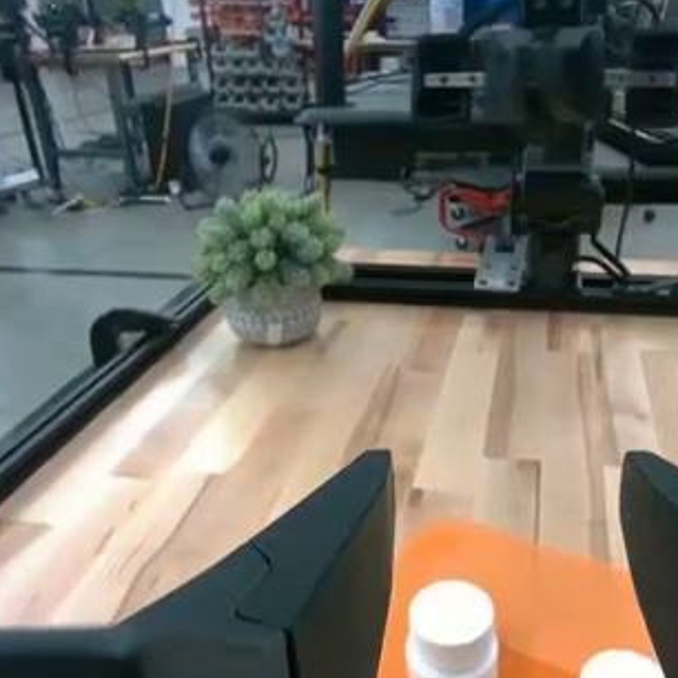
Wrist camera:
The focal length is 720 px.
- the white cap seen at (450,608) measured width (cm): 3
